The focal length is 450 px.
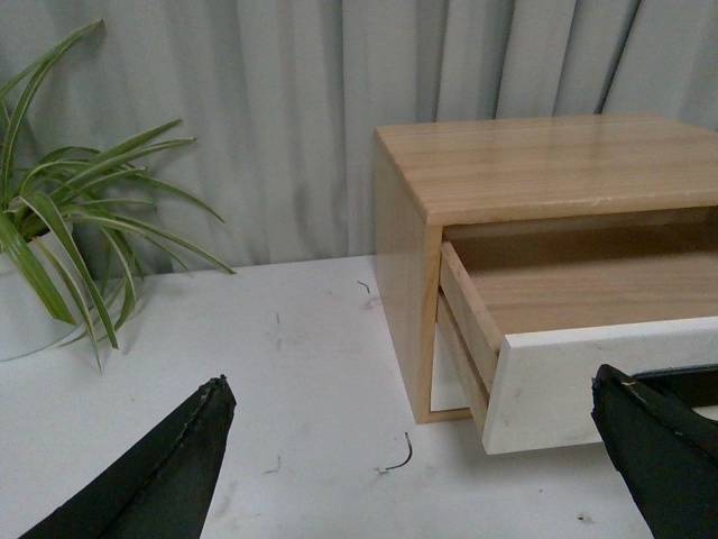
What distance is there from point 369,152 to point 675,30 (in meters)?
0.386

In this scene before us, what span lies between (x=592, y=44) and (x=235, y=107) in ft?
1.443

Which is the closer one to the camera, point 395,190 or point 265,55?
point 395,190

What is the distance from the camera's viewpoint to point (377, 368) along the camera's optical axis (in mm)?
472

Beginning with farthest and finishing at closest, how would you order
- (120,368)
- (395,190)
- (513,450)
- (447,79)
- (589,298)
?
(447,79), (120,368), (395,190), (589,298), (513,450)

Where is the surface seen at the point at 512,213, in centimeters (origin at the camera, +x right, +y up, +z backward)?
(10.4, 4.2, -30.2)

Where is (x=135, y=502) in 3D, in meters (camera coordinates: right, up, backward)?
(-0.033, -0.033, -0.065)

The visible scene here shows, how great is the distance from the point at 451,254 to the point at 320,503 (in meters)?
0.215

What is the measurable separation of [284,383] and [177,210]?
0.291 metres

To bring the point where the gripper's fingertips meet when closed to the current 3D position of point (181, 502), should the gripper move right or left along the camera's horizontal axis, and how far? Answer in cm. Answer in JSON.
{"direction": "left", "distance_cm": 4.0}

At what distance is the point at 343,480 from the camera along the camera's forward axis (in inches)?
14.20

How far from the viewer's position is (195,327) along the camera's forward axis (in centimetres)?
54.2

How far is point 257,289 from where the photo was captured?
24.05 inches

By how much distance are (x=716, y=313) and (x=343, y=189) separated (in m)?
0.430

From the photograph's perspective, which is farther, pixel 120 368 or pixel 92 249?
pixel 92 249

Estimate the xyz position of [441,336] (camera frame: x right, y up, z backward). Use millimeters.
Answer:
(65, -47, -351)

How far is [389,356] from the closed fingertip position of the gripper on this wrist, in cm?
39.1

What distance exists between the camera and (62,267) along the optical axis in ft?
1.505

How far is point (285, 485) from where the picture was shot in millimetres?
358

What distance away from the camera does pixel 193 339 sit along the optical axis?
0.521 meters

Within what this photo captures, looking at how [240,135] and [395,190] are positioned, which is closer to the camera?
[395,190]

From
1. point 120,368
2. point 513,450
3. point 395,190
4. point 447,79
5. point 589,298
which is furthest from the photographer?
point 447,79

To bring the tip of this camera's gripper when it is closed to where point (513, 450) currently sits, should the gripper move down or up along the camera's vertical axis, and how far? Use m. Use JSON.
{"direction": "down", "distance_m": 0.074}

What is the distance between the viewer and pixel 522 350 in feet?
0.662

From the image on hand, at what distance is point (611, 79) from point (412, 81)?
259mm

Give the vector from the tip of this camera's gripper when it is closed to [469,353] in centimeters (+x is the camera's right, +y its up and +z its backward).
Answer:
(5.9, -2.6, -17.3)

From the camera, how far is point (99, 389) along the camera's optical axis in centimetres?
45.5
